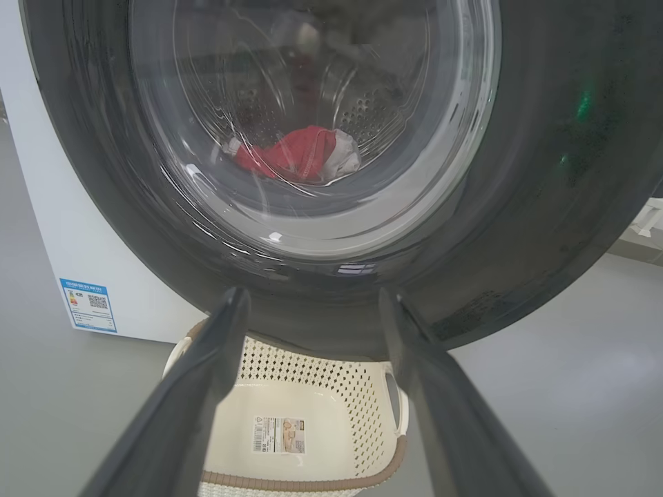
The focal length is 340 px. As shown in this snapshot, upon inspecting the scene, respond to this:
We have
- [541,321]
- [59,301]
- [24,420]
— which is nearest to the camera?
[24,420]

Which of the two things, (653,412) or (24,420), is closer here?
(24,420)

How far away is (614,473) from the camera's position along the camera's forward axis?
1.886 ft

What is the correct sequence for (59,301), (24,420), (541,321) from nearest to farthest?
1. (24,420)
2. (59,301)
3. (541,321)

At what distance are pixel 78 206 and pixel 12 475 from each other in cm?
33.1

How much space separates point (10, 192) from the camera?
28.45 inches

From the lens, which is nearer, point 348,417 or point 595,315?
point 348,417

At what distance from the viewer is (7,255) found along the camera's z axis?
0.60m

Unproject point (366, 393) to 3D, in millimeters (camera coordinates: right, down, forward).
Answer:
(49, 207, 485)

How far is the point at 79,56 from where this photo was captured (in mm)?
259

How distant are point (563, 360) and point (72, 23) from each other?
1.00 metres

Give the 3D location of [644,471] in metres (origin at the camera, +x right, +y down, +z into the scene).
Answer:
(0.552, 0.394, 0.591)

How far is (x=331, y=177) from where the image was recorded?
422mm

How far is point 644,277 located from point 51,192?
1.62 meters

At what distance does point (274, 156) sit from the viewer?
412 mm

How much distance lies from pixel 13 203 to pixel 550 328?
51.49 inches

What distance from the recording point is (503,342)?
76.8cm

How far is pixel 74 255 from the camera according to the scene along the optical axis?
41.2 centimetres

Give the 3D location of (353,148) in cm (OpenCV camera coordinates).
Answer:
(2.7, -12.4, 41.0)

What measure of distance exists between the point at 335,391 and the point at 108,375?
347 mm

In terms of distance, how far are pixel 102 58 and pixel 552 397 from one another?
34.82 inches

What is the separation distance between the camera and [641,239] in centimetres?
127.3

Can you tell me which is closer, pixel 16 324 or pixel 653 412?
pixel 16 324
